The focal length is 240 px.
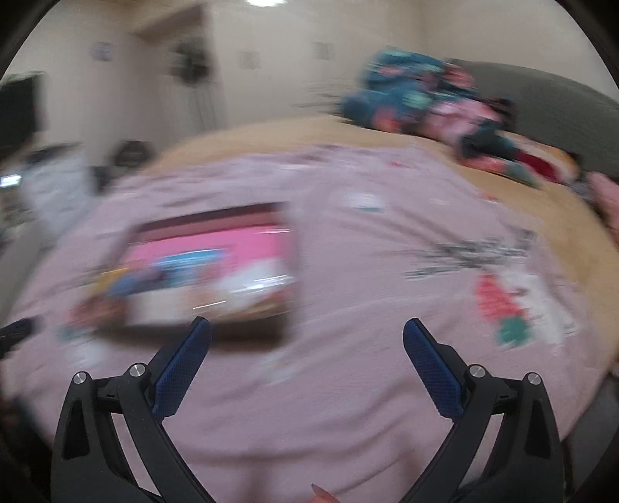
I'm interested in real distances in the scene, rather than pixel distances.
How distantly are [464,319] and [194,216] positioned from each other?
1.404 feet

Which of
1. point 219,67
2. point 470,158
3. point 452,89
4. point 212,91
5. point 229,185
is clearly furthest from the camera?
point 212,91

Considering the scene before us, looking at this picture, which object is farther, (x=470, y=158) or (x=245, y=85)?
(x=245, y=85)

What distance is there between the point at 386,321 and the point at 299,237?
0.581 feet

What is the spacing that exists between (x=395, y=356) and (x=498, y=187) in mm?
601

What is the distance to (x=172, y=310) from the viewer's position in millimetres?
218

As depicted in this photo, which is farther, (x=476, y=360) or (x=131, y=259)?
(x=131, y=259)

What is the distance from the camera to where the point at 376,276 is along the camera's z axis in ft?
0.892

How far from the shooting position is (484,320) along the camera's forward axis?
0.638 feet

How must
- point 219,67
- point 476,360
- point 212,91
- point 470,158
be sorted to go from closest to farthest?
1. point 476,360
2. point 470,158
3. point 219,67
4. point 212,91

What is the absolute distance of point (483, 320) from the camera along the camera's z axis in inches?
7.67

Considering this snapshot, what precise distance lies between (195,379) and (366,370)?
0.522 feet

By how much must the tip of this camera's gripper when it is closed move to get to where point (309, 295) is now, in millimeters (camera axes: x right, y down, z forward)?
(1, 9, 133)

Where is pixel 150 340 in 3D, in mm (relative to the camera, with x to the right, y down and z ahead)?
(-182, 100, 219)

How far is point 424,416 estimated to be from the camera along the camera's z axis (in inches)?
5.55

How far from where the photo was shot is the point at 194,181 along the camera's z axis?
22.81 inches

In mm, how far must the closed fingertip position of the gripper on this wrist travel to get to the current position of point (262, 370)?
101

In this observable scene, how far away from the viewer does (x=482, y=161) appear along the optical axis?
57.6cm

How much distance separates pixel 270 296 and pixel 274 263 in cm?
3.9

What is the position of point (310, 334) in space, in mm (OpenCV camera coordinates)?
(3, 77, 222)

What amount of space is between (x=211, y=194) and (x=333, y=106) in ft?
7.890

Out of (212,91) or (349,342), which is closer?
(349,342)

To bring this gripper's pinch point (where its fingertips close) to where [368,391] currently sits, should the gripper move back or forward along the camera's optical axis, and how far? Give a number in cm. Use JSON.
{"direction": "forward", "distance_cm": 3.8}

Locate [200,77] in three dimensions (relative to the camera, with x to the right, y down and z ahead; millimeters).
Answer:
(-1411, -2331, 2250)

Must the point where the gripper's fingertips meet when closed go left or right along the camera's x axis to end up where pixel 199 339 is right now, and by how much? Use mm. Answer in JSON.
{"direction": "left", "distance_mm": 49}

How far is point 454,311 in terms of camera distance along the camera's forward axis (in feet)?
0.699

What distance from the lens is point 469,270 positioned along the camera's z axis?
0.842 ft
